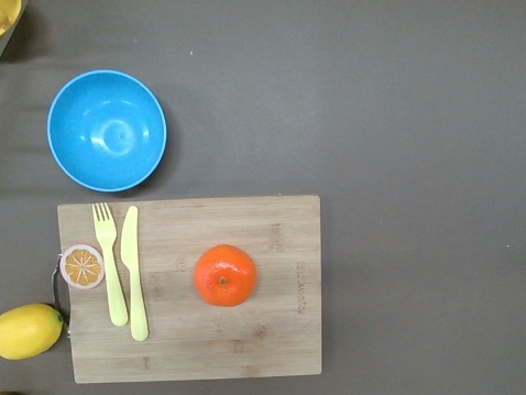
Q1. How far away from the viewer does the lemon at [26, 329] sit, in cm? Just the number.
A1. 51.4

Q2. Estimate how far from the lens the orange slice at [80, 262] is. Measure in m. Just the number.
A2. 0.538

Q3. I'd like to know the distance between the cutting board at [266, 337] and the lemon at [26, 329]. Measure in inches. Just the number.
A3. 11.7

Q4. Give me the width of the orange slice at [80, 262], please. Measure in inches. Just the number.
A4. 2.2

